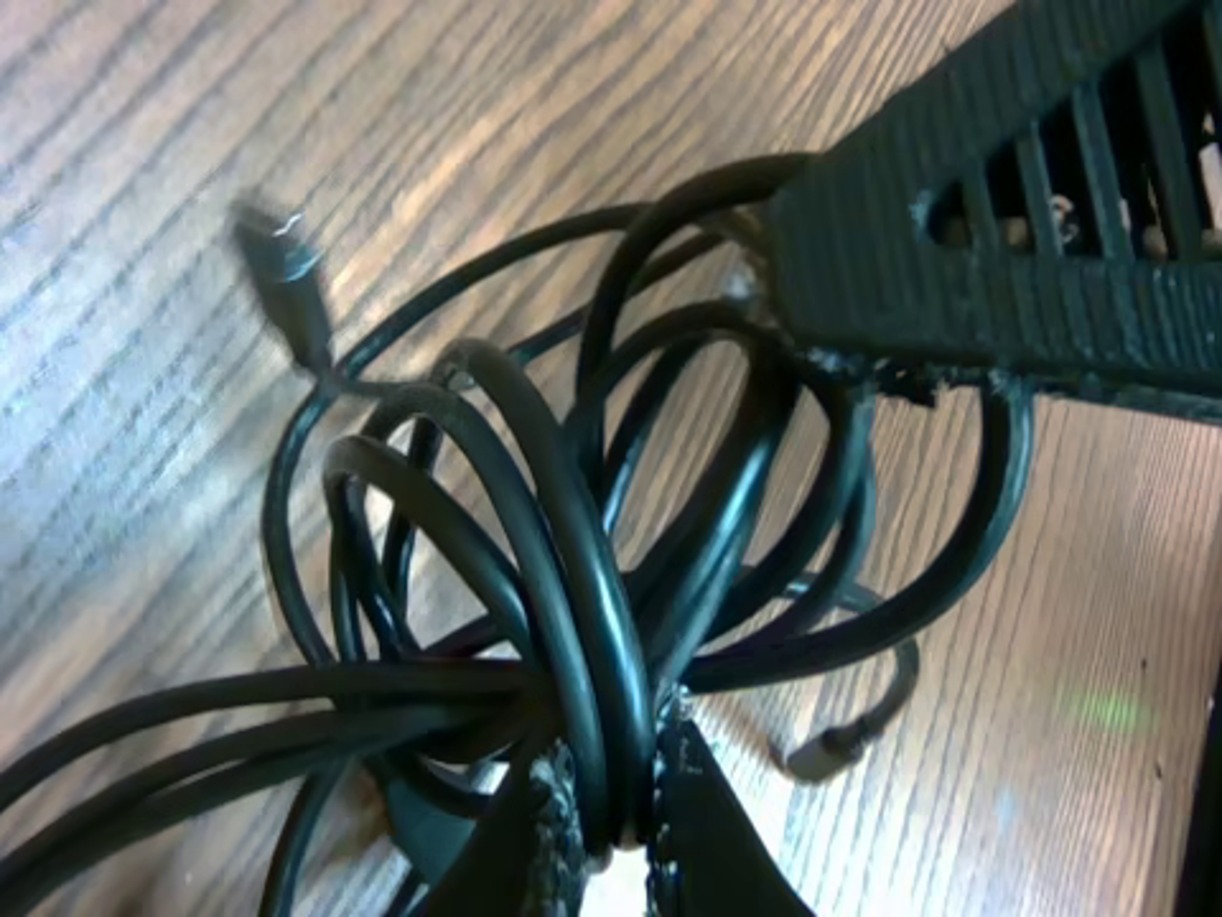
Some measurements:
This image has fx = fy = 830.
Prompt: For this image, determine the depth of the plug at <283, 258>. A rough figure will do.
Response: 17 centimeters

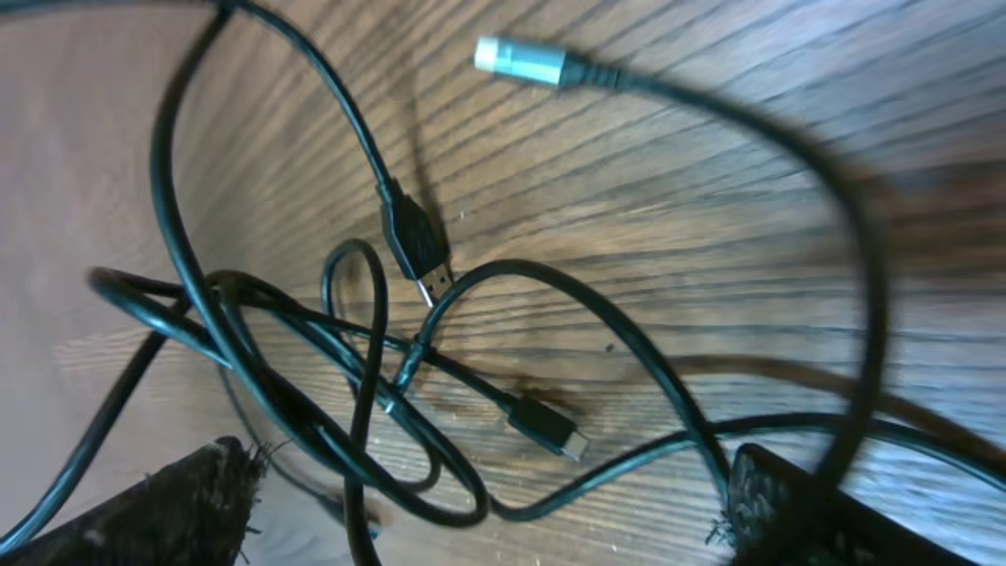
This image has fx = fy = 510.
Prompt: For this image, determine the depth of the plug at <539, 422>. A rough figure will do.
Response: 18 centimeters

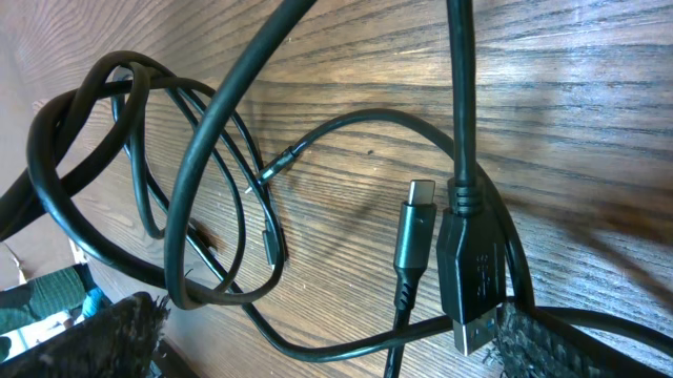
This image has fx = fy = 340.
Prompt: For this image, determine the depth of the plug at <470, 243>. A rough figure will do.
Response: 8 centimeters

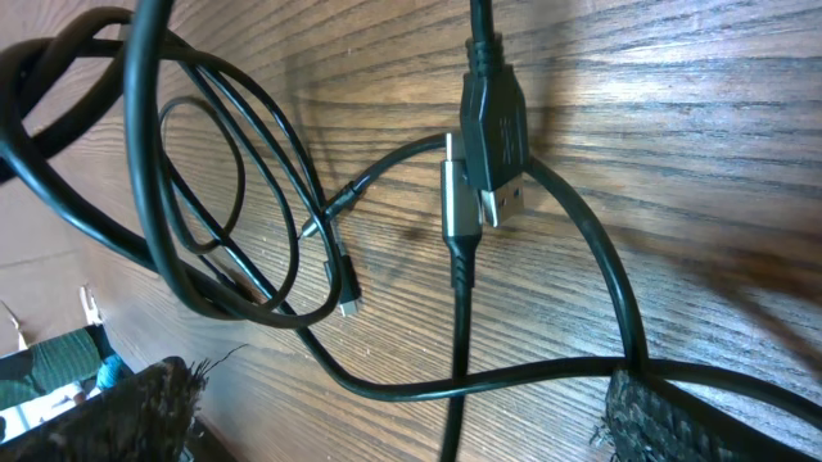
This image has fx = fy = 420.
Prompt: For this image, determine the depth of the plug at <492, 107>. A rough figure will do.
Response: 9 centimeters

